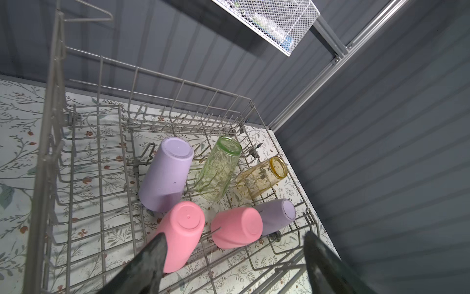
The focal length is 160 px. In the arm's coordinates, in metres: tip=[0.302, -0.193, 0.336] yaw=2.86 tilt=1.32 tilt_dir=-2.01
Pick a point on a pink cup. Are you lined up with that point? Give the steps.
Pink cup: at (183, 237)
Going straight down, the gripper lands: below the image
Error right in the image ≈ 0.020 m
Error up in the image ≈ 0.057 m
Image right, in the arm's axes = (cos(yaw), sin(yaw)) = (cos(2.86), sin(2.86)) = (-0.961, 0.278)
Image up, in the arm's axes = (-sin(yaw), cos(yaw)) = (-0.278, -0.961)
Move = error right * image right + error up * image up = 0.020 * (-0.961, 0.278) + 0.057 * (-0.278, -0.961) = (-0.035, -0.049) m
New position = tip + move = (0.302, -0.193) + (-0.035, -0.049) = (0.267, -0.242) m
Length of the move = sqrt((-0.035)^2 + (-0.049)^2) = 0.060 m
Lined up (within 0.02 m)? 0.060 >= 0.02, so no
